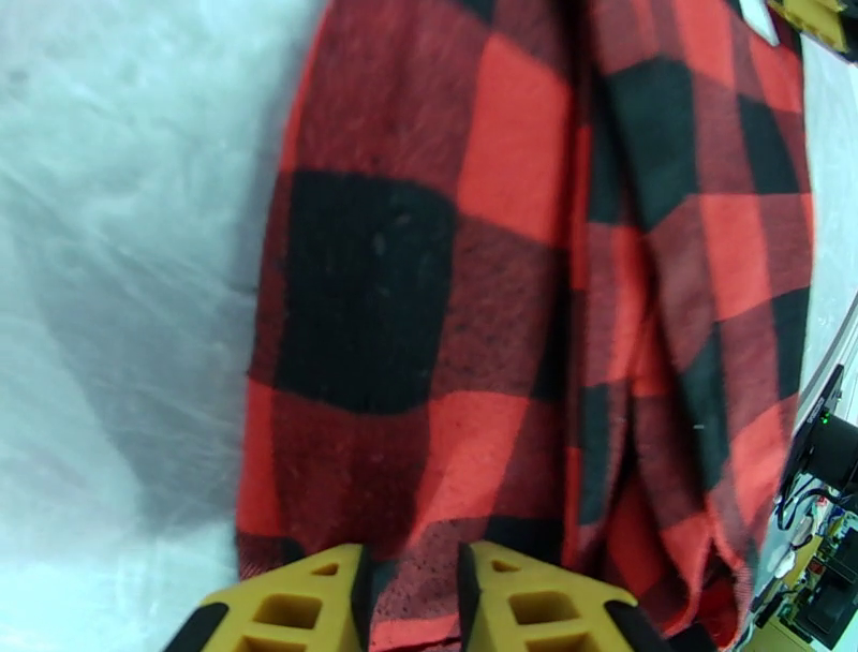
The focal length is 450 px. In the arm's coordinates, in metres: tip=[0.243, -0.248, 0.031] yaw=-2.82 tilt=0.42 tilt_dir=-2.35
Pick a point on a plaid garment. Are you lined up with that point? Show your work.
Plaid garment: pixel (531, 315)
Spot straight below the gripper: (401, 511)
Offset right in the picture ≈ 0.033 m
Offset up in the picture ≈ 0.046 m
Picture right, in the arm's axes = (cos(yaw), sin(yaw)) = (cos(-2.82), sin(-2.82)) = (-0.949, -0.316)
Picture up, in the arm's axes = (-sin(yaw), cos(yaw)) = (0.316, -0.949)
Move = offset right · picture right + offset up · picture up = 0.033 · (-0.949, -0.316) + 0.046 · (0.316, -0.949) = (-0.017, -0.054) m
New position = tip + move = (0.243, -0.248) + (-0.017, -0.054) = (0.226, -0.302) m
Length of the move = √((-0.017)² + (-0.054)²) = 0.057 m
Lined up (within 0.02 m)? 0.057 ≥ 0.02, so no
